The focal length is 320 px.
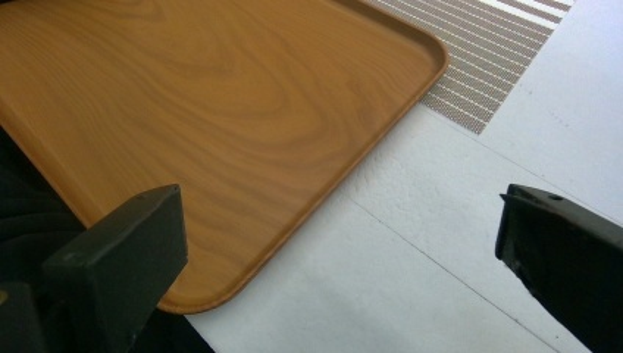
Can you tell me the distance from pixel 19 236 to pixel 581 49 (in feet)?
1.364

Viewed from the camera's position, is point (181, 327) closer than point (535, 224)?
No

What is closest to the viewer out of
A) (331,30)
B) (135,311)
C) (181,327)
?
(135,311)

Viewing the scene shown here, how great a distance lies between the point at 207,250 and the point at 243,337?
0.049 meters

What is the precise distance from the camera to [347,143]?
0.696ft

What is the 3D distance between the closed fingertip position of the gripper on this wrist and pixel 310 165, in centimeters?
9.3

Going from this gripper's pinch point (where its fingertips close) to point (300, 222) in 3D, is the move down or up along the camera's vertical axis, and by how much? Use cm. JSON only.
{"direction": "down", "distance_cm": 2.0}

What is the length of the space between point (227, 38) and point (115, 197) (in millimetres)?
153

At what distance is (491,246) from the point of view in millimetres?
181

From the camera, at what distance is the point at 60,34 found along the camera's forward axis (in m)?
0.266

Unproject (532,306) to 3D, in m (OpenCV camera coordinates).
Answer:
(0.116, 0.068, 0.166)

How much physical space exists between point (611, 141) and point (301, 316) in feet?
0.784

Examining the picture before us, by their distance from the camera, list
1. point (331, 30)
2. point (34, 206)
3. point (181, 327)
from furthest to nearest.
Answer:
point (331, 30)
point (34, 206)
point (181, 327)

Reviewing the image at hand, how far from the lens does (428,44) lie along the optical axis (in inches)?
9.94

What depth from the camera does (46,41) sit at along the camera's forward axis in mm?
261

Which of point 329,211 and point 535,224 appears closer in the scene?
point 535,224

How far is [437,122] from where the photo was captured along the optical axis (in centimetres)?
22.4

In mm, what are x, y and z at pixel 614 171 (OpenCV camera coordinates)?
(198, -3, 207)

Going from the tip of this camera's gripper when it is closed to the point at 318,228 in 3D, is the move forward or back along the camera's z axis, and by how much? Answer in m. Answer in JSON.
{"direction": "forward", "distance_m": 0.073}

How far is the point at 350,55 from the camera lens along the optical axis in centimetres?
25.3

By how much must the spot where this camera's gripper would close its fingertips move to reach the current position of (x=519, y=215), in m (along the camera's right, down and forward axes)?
(0.047, 0.004, -0.028)

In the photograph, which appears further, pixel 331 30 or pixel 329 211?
pixel 331 30

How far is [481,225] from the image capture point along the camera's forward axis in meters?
0.188

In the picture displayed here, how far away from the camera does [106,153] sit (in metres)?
0.207

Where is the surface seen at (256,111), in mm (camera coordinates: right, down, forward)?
(-38, -46, 226)

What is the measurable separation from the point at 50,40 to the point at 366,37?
26.1cm

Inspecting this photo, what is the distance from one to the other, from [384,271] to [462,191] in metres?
0.073
